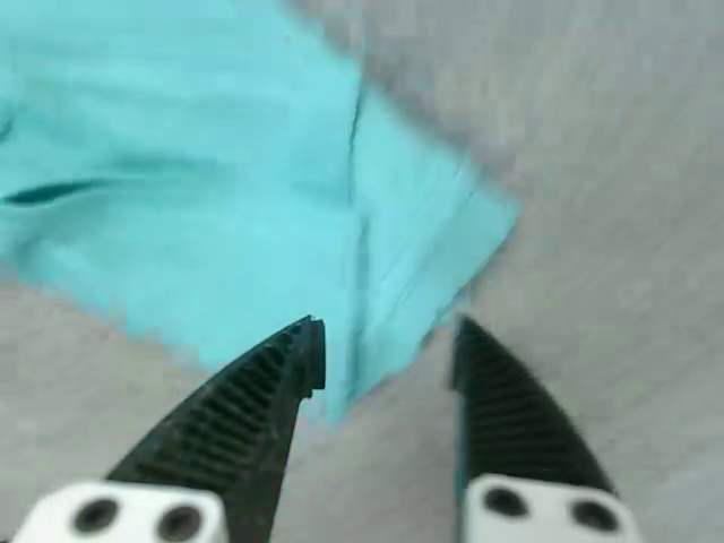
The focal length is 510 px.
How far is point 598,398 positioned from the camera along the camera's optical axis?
8.15 inches

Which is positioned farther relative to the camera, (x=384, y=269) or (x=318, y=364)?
(x=384, y=269)

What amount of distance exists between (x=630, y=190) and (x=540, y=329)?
5.8 centimetres

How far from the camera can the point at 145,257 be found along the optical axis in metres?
0.183

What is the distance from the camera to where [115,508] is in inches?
2.88

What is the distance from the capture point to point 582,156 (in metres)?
0.169

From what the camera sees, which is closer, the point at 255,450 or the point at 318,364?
the point at 255,450

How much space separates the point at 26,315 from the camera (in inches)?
7.61

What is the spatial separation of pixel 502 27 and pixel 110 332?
0.173 meters

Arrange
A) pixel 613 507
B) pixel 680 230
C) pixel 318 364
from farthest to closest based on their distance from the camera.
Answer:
pixel 680 230, pixel 318 364, pixel 613 507

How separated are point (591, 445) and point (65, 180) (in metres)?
0.226

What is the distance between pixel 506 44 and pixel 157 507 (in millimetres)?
149

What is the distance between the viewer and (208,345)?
199 mm

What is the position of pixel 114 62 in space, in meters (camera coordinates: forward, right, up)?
(0.157, -0.073, 0.061)

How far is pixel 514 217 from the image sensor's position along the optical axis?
0.177 m

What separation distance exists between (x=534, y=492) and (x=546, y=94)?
0.413 ft

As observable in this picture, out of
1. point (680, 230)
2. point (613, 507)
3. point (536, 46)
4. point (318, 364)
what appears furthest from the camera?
point (680, 230)

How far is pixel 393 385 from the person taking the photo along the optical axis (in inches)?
8.10

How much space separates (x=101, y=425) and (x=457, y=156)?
180mm

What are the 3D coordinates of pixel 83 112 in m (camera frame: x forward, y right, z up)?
(0.163, -0.086, 0.048)

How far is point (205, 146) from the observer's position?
0.549 feet

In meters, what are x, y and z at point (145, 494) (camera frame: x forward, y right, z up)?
(0.074, -0.030, -0.033)

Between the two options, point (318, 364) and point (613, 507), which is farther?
point (318, 364)
